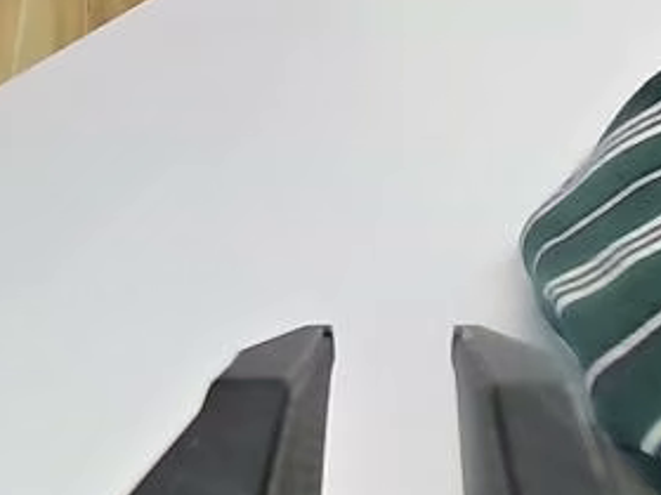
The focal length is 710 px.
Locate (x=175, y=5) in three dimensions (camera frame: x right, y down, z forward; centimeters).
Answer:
(-7.3, -11.5, 34.9)

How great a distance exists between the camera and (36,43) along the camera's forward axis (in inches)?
16.29

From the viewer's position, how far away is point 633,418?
0.127 metres

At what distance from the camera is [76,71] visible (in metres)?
0.350

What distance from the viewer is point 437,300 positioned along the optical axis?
0.182 metres

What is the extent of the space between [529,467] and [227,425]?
0.029 m

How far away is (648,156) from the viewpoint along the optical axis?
0.561ft

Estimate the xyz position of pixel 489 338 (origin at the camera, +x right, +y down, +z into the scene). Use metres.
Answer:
(0.019, 0.011, 0.084)

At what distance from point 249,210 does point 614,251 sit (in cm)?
11.8

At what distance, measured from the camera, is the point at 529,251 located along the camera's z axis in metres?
0.172

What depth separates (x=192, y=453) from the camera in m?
0.068

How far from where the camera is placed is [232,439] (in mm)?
69

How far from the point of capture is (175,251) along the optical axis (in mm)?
235

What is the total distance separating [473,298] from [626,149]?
53 millimetres

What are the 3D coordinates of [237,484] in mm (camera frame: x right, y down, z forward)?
(-8, 21, 64)

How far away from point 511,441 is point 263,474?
0.023 metres
